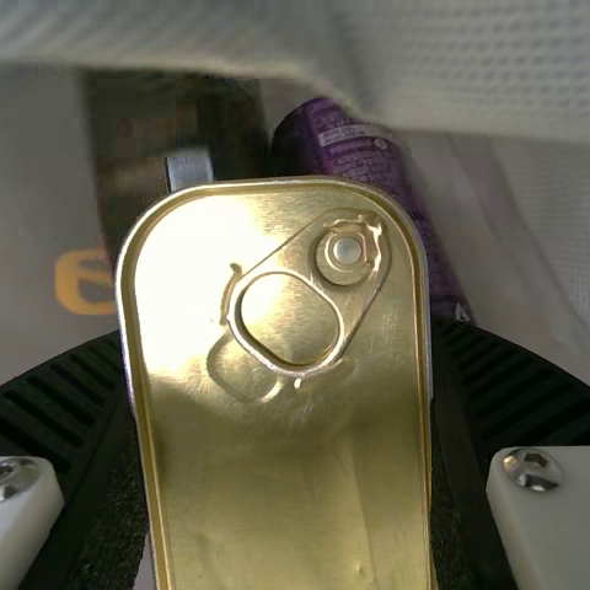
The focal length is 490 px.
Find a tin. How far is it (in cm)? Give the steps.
Position in the image: (290, 407)
Endpoints: (132, 392), (429, 381)
Apparent size = sqrt((429 - 132)^2 + (392 - 381)^2) = 297 px
Actual size ≈ 5.3 cm
Distance = focal length * actual size / apparent size = 490 * 5.3 / 297 = 8.7 cm
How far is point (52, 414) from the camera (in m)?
0.080
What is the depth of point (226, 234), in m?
0.084
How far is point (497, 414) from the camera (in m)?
0.080
